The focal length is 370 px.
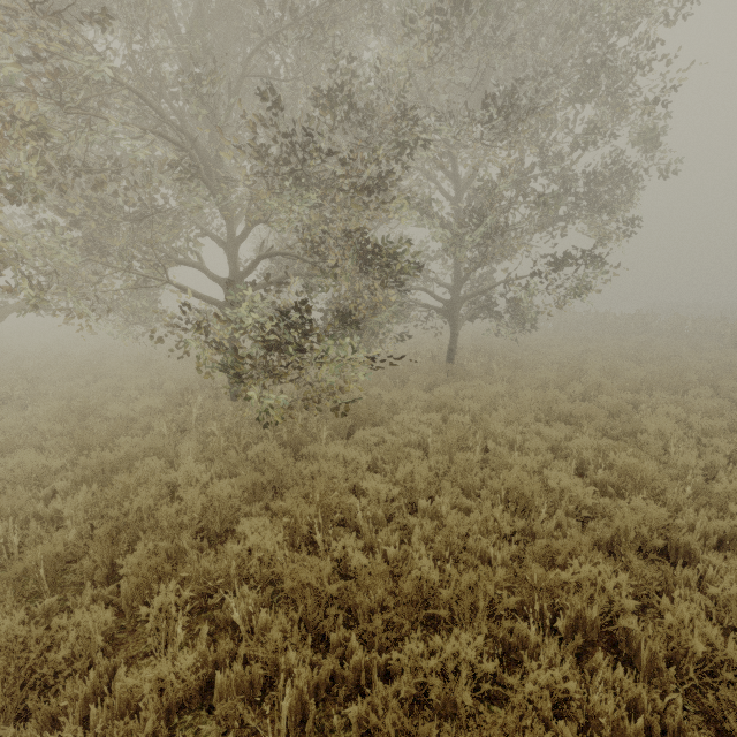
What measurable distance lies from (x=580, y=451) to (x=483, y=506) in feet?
9.79

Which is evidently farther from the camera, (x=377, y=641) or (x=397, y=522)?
(x=397, y=522)

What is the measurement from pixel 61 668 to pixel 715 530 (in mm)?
7052

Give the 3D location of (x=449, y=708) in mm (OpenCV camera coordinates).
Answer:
(633, 2655, 2875)

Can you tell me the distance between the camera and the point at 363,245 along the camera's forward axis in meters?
7.26

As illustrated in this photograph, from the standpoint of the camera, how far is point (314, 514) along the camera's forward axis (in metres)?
4.79

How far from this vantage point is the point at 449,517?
441cm

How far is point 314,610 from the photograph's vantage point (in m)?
3.61

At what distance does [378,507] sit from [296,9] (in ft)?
28.2

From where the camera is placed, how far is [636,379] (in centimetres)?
1230

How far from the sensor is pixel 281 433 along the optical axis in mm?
6672

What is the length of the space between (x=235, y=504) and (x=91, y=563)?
1569 millimetres

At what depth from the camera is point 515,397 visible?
10297 millimetres

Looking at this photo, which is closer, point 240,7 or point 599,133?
point 240,7

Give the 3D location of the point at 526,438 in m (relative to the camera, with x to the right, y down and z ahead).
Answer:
(3.24, 1.42, 7.53)

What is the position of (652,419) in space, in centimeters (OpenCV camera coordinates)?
(604, 109, 784)

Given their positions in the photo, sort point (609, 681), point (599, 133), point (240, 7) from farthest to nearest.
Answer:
point (599, 133) > point (240, 7) > point (609, 681)

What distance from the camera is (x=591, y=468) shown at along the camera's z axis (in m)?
6.28

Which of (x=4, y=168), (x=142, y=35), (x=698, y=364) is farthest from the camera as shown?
(x=698, y=364)

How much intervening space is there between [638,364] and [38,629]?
1811cm

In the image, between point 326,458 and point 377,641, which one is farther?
point 326,458

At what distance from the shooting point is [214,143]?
8734 mm
